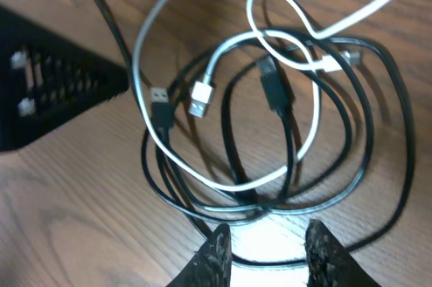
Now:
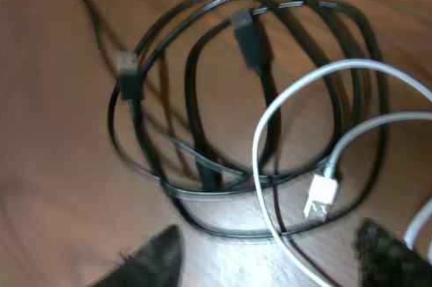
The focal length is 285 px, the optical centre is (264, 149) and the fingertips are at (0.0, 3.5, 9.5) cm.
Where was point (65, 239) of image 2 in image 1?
[106, 265]
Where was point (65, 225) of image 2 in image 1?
[105, 251]
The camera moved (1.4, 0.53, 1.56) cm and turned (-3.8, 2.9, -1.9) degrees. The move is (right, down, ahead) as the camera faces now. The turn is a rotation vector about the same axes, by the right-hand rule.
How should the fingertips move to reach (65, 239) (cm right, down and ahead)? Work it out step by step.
In image 1: (106, 265)
Lens distortion: small, but there's too little parallax to triangulate reliably
Estimated depth ~ 24.5 cm
Right of the camera ~ -17.4 cm
Down from the camera ~ 7.8 cm
Offset = (right, down, depth) - fingertips = (-17.4, 7.8, 24.5) - (0.0, 3.5, 9.5) = (-17.4, 4.3, 15.0) cm
Would closing now pinch that exact spot? no
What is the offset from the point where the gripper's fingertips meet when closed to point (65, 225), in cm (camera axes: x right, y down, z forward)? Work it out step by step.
In image 1: (105, 251)
Lens distortion: small, but there's too little parallax to triangulate reliably
Estimated depth ~ 24.5 cm
Right of the camera ~ -17.3 cm
Down from the camera ~ 6.6 cm
Offset = (right, down, depth) - fingertips = (-17.3, 6.6, 24.5) - (0.0, 3.5, 9.5) = (-17.3, 3.1, 15.0) cm
Would closing now pinch that exact spot? no
